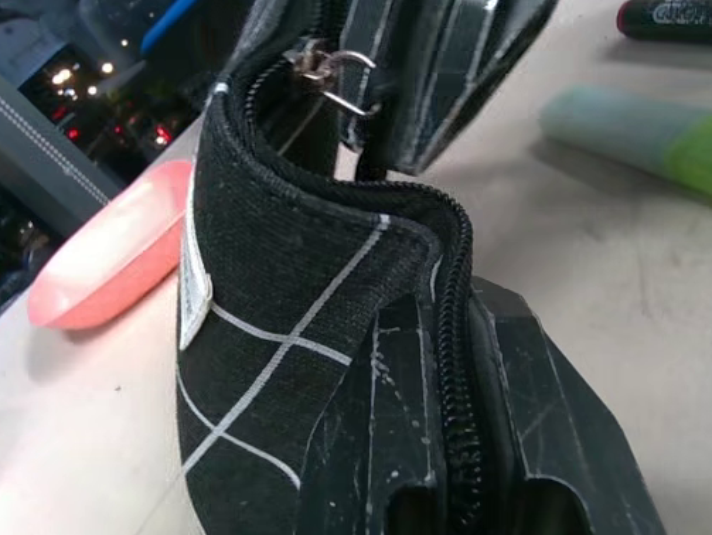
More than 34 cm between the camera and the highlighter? nope
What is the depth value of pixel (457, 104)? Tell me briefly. 8.4 cm.
